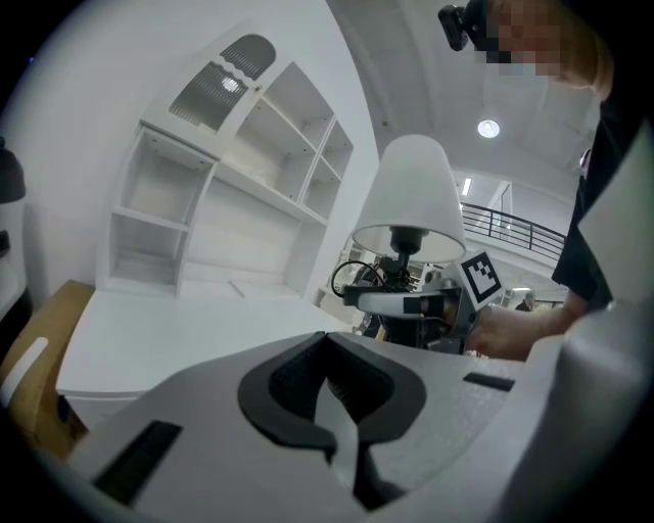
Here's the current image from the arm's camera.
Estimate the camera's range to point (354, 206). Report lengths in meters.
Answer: Close to 1.608 meters.
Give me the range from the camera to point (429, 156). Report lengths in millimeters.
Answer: That's 162 millimeters.
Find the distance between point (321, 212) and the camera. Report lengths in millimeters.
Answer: I'd estimate 982 millimeters.
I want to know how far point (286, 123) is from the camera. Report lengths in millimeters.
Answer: It's about 542 millimeters away.
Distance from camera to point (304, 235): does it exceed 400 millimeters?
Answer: yes
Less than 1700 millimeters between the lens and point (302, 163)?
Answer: yes
